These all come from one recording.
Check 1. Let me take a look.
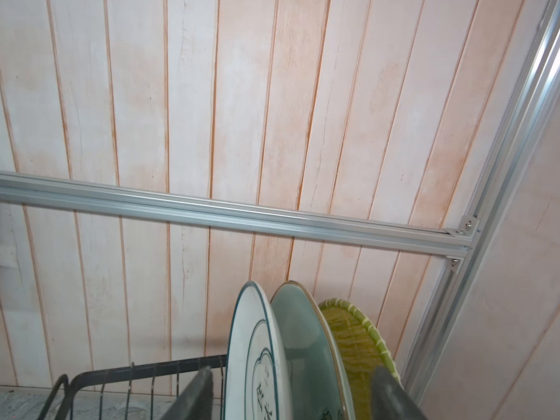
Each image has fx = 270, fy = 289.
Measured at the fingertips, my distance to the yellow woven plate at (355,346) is 16.7cm.
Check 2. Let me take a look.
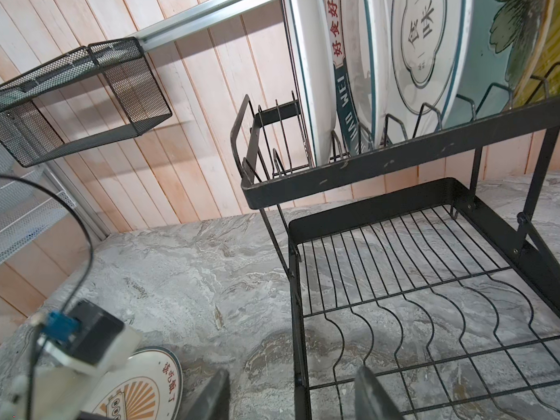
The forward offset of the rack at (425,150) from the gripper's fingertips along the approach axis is 12.2cm.
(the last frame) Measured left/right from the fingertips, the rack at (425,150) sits 9.3cm to the right.
